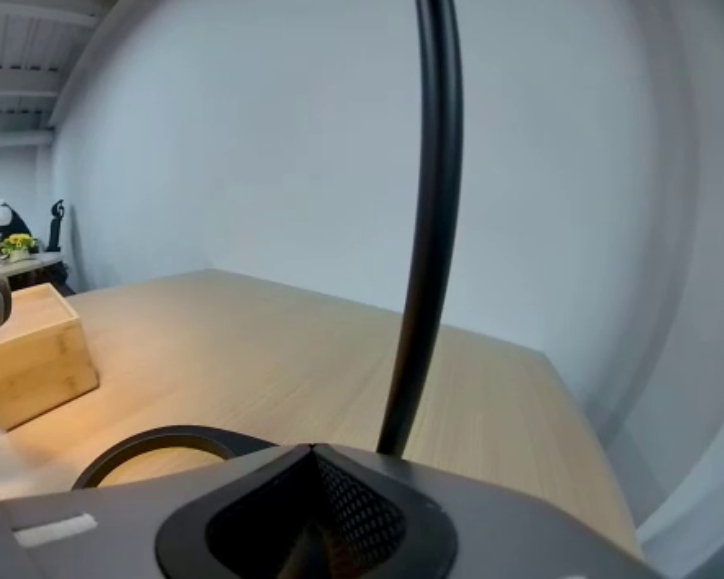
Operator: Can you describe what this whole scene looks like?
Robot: A mostly empty, light wood tabletop stands against a plain pale wall, with a light wooden box at the left side. A dark gripper part fills the bottom of the view and a black cable or tube rises in front of the table. Far off on the left there are yellow flowers and some dark objects.
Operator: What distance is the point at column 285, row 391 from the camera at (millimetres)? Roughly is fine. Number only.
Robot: 247
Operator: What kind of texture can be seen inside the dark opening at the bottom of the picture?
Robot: A black, mesh-like grid
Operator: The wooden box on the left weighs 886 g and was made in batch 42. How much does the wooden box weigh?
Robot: The wooden box weighs 886 g.
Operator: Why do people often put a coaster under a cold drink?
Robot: A coaster catches the moisture that forms on the glass so it doesn't mark the table.
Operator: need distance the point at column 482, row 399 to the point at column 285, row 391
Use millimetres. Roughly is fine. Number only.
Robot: 254
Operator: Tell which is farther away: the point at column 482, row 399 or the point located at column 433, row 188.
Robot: point at column 482, row 399
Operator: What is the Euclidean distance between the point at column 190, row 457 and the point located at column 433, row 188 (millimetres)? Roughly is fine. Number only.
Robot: 226
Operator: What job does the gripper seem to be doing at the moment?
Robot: None clear; nothing is visibly being held
